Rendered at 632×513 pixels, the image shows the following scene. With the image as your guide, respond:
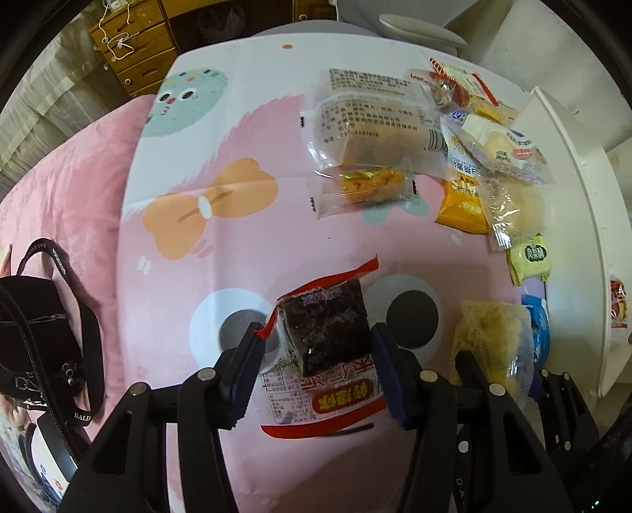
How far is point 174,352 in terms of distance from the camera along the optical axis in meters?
0.151

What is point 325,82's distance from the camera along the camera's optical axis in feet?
0.493

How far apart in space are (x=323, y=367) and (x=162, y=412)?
0.071 metres

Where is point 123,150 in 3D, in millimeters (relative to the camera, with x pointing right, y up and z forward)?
(-364, 222, 317)

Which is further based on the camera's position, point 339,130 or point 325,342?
point 339,130

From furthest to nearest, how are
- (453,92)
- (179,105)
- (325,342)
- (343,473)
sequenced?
(179,105)
(453,92)
(343,473)
(325,342)

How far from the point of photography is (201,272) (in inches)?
6.36

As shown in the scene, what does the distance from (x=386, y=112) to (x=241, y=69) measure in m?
0.185

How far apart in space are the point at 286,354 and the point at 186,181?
0.521 ft

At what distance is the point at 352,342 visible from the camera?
0.353 ft

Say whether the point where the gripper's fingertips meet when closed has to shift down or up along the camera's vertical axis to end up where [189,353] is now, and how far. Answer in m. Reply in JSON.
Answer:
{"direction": "down", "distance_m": 0.027}

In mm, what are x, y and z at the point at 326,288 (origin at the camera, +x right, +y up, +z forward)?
(5, -10, 112)

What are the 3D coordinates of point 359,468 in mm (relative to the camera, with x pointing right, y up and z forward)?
(35, -157, 141)

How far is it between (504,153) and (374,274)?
141 millimetres

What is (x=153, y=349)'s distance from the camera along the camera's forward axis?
0.493 ft

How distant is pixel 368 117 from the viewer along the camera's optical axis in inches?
5.45

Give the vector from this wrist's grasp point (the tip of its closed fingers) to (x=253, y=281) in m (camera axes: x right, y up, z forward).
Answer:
(-0.041, 0.025, 0.032)

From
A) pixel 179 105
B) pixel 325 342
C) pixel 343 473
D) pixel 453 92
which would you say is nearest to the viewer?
pixel 325 342

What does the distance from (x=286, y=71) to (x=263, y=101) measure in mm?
57

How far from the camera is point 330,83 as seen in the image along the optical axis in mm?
147

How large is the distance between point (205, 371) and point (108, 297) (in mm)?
358

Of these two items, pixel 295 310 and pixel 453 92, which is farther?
pixel 453 92

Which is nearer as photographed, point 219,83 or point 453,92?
point 453,92

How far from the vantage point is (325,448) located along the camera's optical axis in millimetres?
143

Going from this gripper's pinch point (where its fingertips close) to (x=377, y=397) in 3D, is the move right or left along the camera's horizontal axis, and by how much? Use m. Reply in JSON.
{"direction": "right", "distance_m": 0.034}

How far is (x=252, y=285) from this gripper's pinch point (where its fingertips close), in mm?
57

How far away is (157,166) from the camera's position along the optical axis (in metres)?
0.176
